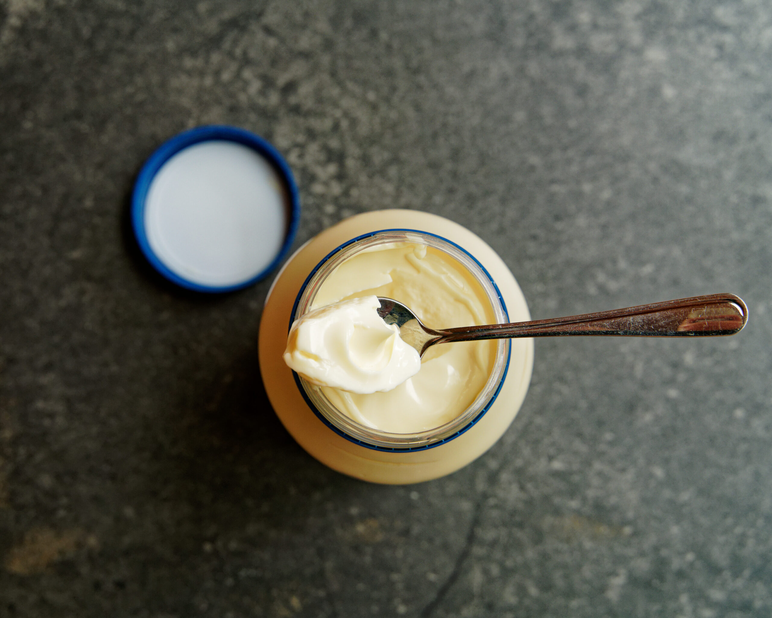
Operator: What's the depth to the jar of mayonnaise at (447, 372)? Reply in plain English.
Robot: That's 24.6 cm.
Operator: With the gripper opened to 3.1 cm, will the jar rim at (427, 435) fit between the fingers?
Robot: nope
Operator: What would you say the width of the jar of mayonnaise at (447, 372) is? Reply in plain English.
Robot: About 9.2 cm.
